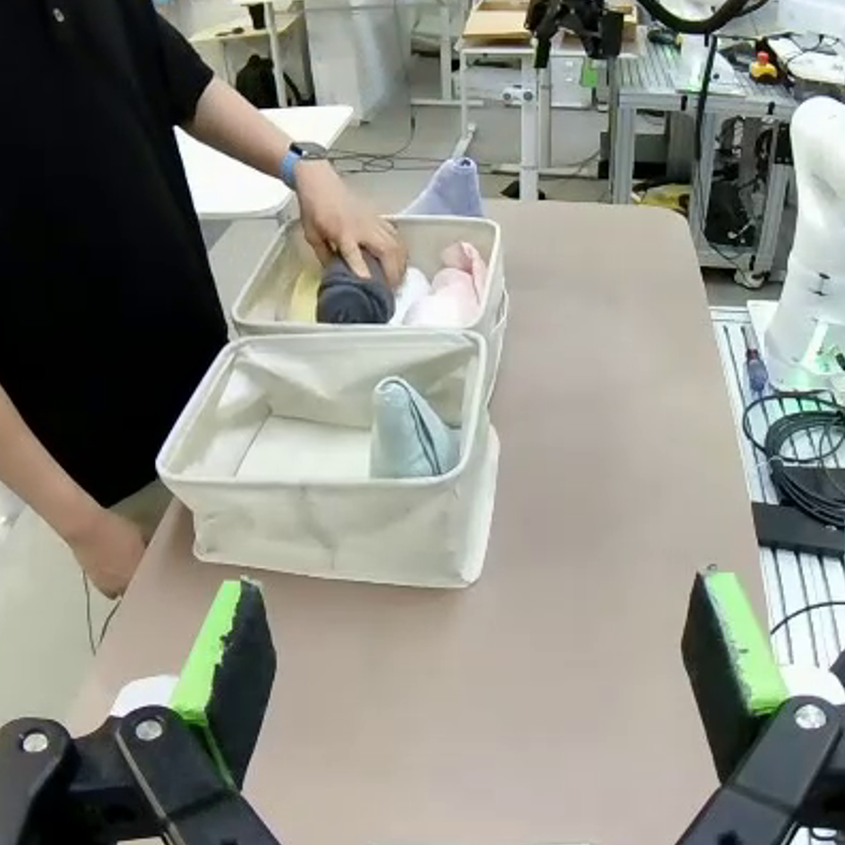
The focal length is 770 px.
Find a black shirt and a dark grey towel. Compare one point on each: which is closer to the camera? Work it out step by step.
Black shirt: pixel (1, 92), depth: about 59.1 cm
Dark grey towel: pixel (350, 303), depth: about 81.7 cm
Depths: 59.1 < 81.7
Answer: black shirt
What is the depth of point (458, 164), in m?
1.001
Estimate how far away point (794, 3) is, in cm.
248.7
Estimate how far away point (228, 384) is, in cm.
79.5
